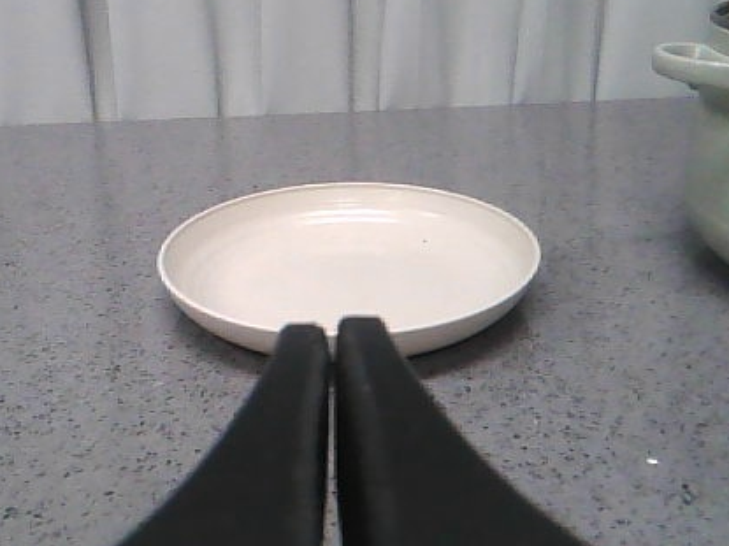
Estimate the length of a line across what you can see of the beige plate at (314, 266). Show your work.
Physical size ≈ 18.8 cm
Edge pixels: (158, 263), (534, 271)
Apparent size = sqrt((534 - 158)^2 + (271 - 263)^2) = 376 px
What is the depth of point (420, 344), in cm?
37.9
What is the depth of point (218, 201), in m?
0.613
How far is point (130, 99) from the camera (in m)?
0.841
